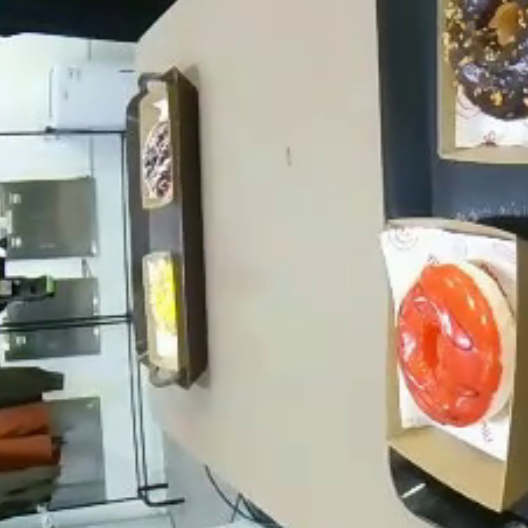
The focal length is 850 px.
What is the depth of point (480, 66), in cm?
40.7
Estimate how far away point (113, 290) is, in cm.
455.6
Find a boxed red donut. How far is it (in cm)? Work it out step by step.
Position in the image: (468, 286)
Edges: (467, 223), (467, 496)
Apparent size = 496 − 223 = 273 px
Physical size ≈ 15.4 cm
Depth = focal length × physical size ÷ apparent size = 850 × 15.4 ÷ 273 = 47.9 cm
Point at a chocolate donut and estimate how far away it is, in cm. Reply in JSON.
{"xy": [519, 15], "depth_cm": 38.1}
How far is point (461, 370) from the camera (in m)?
0.451
